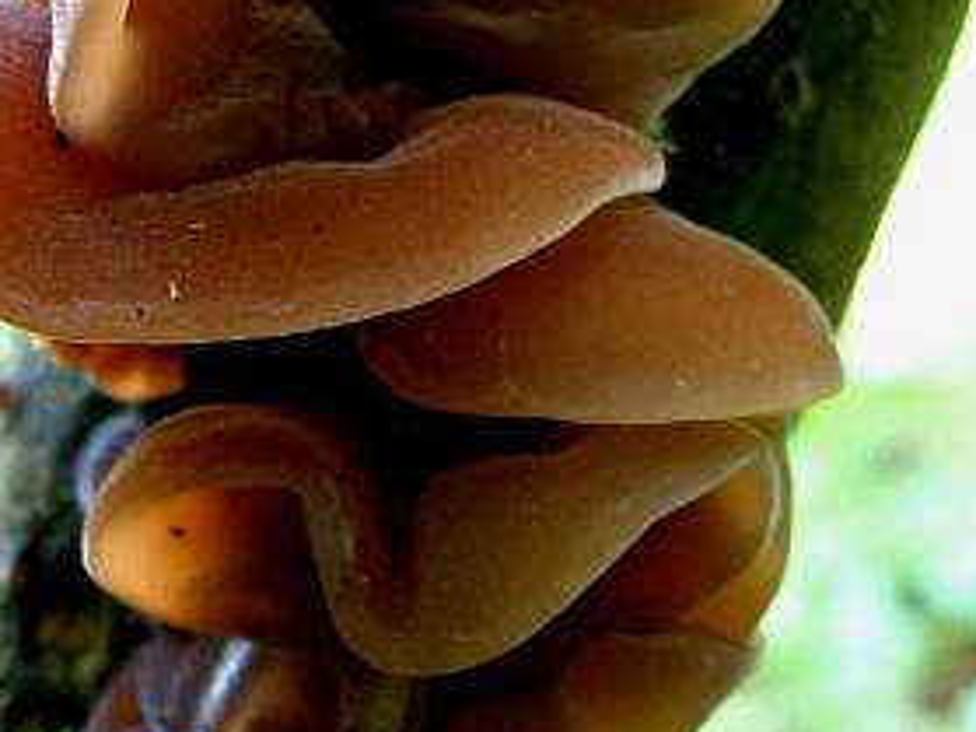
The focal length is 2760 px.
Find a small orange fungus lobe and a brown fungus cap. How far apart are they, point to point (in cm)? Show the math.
Small orange fungus lobe: pixel (617, 330), depth ≈ 19.8 cm
Brown fungus cap: pixel (120, 250), depth ≈ 19.2 cm
Difference across the image ≈ 3.6 cm
Depth difference = 19.8 − 19.2 = 0.6 cm
Distance = √(difference across the image² + depth difference²) = √(3.6² + 0.6²) = 3.6 cm
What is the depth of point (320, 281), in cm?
18.7
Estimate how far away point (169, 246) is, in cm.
19.2
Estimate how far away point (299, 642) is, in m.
0.219
